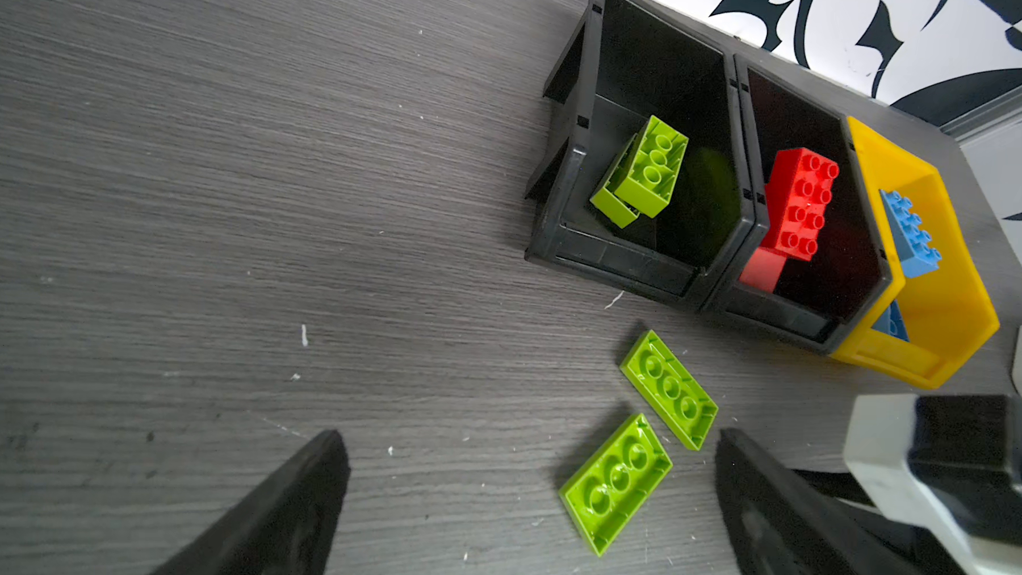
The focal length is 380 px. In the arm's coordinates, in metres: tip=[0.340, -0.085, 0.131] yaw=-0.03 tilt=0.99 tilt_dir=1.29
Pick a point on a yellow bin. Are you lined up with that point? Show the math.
Yellow bin: pixel (959, 312)
Spot straight below the gripper: (439, 452)
Error right in the image ~ 0.393 m
Error up in the image ~ 0.087 m
Image right, in the arm's axes = (cos(yaw), sin(yaw)) = (cos(-0.03), sin(-0.03)) = (1.000, -0.030)
Image up, in the arm's axes = (-sin(yaw), cos(yaw)) = (0.030, 1.000)
Move = error right * image right + error up * image up = 0.393 * (1.000, -0.030) + 0.087 * (0.030, 1.000) = (0.396, 0.075) m
Target = tip + move = (0.340, -0.085) + (0.396, 0.075) = (0.736, -0.010) m
Distance to move = sqrt(0.396**2 + 0.075**2) = 0.403 m
Lined up (within 0.02 m)? 0.403 >= 0.02, so no
